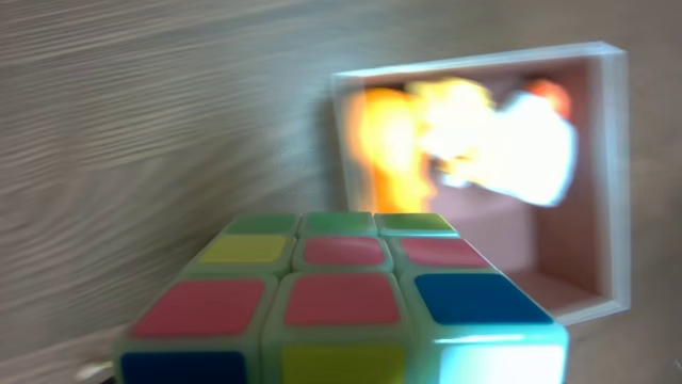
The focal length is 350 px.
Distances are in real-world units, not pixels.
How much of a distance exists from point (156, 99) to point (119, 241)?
117 mm

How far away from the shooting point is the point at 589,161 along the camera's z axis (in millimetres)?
255

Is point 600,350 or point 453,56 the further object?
point 600,350

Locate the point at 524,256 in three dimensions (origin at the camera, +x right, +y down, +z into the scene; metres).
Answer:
(0.181, 0.063, 0.343)

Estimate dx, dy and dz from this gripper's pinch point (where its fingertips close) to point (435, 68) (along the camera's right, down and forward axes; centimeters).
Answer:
(6.0, -11.3, 12.5)

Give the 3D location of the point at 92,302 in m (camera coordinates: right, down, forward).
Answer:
(-0.204, 0.089, 0.278)

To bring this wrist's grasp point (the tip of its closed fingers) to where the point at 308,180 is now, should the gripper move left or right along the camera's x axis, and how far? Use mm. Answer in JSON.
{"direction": "left", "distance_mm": 29}

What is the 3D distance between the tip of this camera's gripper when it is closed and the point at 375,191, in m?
0.16

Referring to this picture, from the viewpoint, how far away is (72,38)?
25.5 cm

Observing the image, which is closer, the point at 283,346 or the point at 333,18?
the point at 283,346

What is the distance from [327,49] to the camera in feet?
0.95

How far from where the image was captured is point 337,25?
0.29m

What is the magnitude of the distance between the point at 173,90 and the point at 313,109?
0.367 ft

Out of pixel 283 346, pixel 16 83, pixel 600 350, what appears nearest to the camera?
pixel 283 346

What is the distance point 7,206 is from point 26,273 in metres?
0.05

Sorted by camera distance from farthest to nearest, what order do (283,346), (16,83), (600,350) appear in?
1. (600,350)
2. (16,83)
3. (283,346)

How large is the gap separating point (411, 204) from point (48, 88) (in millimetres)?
285

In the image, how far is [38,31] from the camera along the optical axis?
250 mm

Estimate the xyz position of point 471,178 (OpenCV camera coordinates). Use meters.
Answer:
(0.098, -0.011, 0.265)

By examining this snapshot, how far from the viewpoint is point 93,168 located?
0.27m

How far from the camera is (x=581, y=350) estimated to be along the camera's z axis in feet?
1.23

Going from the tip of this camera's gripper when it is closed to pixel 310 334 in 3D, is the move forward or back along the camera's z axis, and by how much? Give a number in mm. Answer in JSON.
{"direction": "back", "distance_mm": 49}

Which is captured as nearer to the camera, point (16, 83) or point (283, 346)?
point (283, 346)

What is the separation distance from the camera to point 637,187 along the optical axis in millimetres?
365

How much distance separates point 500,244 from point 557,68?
166mm

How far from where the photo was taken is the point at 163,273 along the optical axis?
0.28 metres

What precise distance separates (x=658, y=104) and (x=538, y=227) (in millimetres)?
195
